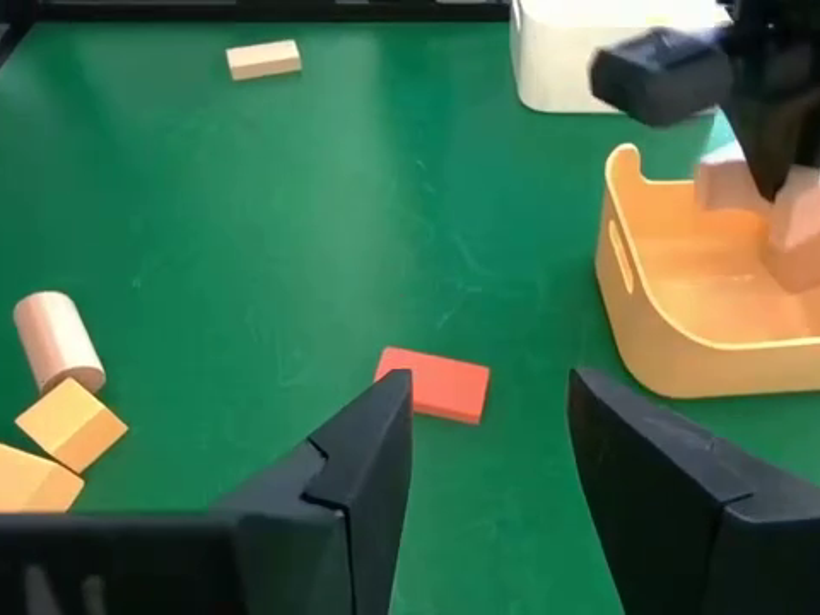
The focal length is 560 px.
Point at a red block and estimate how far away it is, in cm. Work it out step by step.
Position in the image: (448, 381)
Edge pixels: (425, 411), (437, 358)
Span in pixels = √((437 − 425)² + (411 − 358)²) = 54 px
Real span ≈ 3.0 cm
Distance from the camera = focal length × real span / span in pixels = 560 × 3.0 / 54 = 31.1 cm
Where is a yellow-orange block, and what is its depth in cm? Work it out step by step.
Position in the image: (69, 421)
Edge pixels: (43, 397), (100, 453)
Span in pixels = √((100 − 43)² + (453 − 397)²) = 80 px
Real span ≈ 3.9 cm
Distance from the camera = focal length × real span / span in pixels = 560 × 3.9 / 80 = 27.3 cm
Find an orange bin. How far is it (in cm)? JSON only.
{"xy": [718, 296], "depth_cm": 35.4}
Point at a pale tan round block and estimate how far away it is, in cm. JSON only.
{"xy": [53, 335], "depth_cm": 28.9}
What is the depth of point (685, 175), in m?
0.425
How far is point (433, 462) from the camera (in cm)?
28.6
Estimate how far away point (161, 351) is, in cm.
31.9
